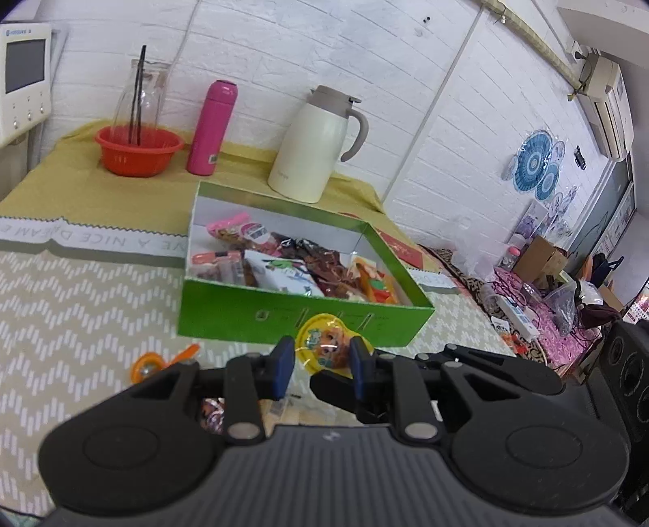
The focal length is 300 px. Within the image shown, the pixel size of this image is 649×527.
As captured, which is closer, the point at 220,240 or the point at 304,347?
the point at 304,347

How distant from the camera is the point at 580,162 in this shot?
1.221 metres

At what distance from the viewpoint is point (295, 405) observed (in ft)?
0.748

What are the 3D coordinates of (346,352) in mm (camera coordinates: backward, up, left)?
(-144, -40, -6)

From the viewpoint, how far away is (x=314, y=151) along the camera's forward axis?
1.952ft

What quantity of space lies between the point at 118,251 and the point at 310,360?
0.928 feet

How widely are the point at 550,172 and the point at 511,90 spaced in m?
0.607

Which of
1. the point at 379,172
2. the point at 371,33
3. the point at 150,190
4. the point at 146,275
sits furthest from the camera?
the point at 379,172

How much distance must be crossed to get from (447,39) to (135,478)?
0.959 metres

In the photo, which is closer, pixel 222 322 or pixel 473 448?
pixel 473 448

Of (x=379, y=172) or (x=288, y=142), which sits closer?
(x=288, y=142)

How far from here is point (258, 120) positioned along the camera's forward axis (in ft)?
2.007

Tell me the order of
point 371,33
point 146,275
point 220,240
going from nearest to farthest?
1. point 146,275
2. point 220,240
3. point 371,33

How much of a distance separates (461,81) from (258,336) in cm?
88.5

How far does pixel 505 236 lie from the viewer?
4.294 ft

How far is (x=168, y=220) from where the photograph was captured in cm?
37.3

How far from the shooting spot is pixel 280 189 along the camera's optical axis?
63.6cm

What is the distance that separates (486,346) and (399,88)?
0.653 metres

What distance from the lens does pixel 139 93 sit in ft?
1.203

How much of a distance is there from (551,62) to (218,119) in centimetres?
119.2

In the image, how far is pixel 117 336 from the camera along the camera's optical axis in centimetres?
20.7

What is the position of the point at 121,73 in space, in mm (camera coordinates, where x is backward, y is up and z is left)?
(-404, 405, 440)

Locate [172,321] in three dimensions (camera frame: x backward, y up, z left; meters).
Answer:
(-0.252, -0.049, 0.151)
